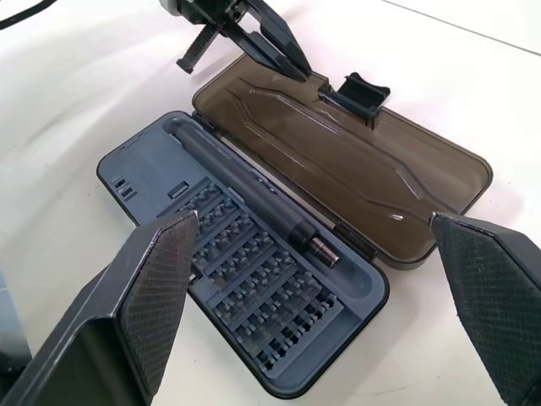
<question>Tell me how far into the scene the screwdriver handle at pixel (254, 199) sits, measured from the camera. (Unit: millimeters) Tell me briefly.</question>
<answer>Looks like 199 mm.</answer>
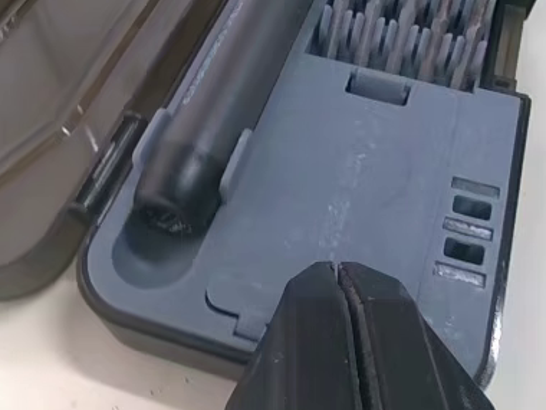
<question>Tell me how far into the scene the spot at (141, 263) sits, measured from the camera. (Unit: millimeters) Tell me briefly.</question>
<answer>Looks like 103 mm.</answer>
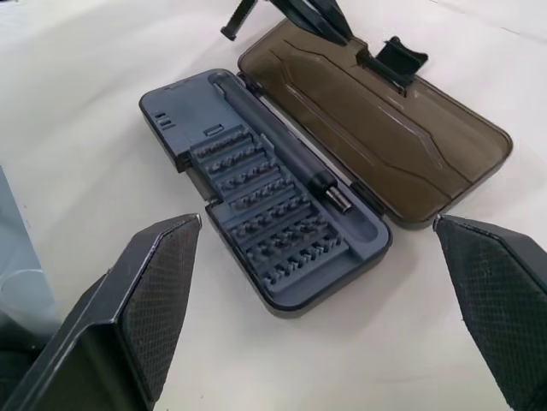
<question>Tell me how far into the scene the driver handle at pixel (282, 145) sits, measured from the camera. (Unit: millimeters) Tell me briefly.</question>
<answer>Looks like 218 mm.</answer>
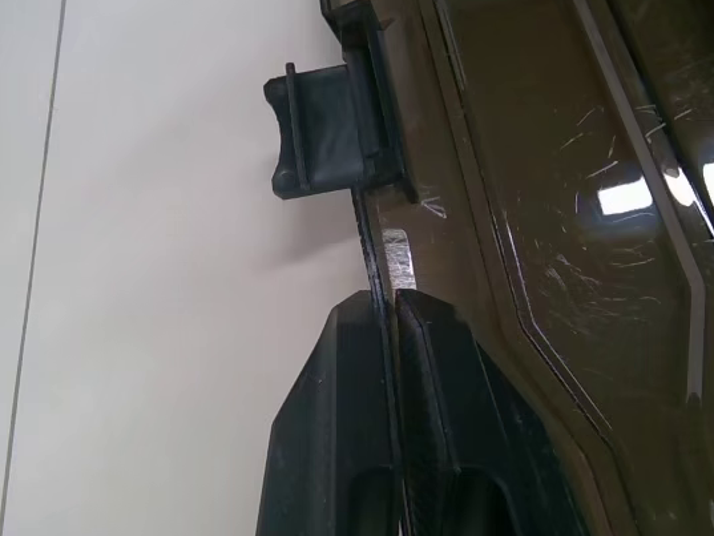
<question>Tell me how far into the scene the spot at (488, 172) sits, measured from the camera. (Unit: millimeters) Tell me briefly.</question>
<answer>Looks like 116 mm.</answer>
